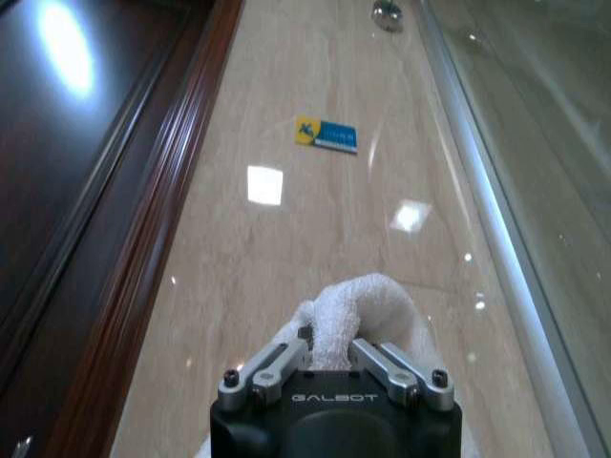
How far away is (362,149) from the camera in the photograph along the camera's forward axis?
61.5 cm

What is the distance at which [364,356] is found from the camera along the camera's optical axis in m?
0.159

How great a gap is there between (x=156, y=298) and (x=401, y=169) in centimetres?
46.2

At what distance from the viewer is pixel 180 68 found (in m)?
0.805

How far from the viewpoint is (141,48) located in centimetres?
82.2

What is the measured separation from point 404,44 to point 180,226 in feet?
2.360

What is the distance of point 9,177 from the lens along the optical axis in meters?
0.555

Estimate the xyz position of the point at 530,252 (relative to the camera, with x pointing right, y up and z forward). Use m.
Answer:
(0.353, -0.022, 0.488)

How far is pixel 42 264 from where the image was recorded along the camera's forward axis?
1.611 ft

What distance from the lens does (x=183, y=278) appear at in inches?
16.68

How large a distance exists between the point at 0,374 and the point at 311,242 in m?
0.445

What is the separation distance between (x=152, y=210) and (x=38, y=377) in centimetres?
22.5

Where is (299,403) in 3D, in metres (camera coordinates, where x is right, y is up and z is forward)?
(-0.004, -0.053, 0.129)

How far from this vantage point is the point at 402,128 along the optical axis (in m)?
0.668

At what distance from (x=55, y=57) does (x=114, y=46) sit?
12.8 centimetres

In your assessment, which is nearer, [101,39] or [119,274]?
[119,274]

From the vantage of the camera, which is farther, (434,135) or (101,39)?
(101,39)

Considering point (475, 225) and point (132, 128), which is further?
point (132, 128)

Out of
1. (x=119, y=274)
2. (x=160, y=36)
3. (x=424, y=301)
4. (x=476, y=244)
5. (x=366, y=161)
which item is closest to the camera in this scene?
(x=119, y=274)

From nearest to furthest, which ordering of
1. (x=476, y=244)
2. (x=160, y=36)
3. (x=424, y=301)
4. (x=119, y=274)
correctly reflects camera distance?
(x=119, y=274), (x=424, y=301), (x=476, y=244), (x=160, y=36)

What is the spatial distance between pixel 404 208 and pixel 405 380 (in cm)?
44.7

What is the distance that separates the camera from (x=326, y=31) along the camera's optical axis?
81.3 cm

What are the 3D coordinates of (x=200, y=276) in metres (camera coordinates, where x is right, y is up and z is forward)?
(-0.150, -0.045, 0.432)
